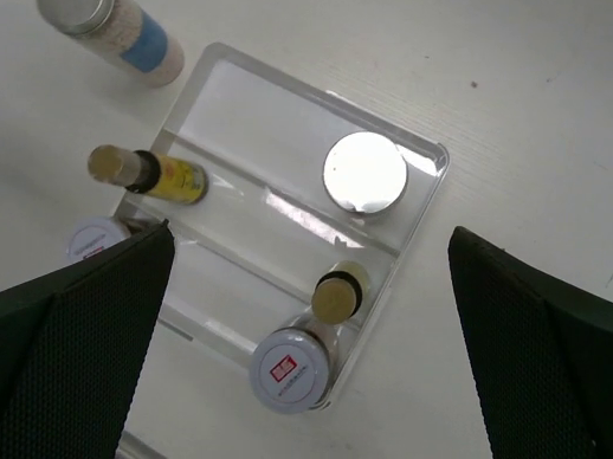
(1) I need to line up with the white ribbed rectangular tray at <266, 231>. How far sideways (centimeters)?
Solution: left: 5.7 cm
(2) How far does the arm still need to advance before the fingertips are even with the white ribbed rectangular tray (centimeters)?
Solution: 17.4 cm
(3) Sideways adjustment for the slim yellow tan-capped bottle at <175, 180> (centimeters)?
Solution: left: 12.9 cm
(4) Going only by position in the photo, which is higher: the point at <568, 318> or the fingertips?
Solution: the fingertips
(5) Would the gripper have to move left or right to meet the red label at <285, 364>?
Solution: left
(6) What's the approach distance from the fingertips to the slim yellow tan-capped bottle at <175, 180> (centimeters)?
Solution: 17.4 cm
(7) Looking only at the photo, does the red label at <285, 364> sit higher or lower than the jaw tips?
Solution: lower
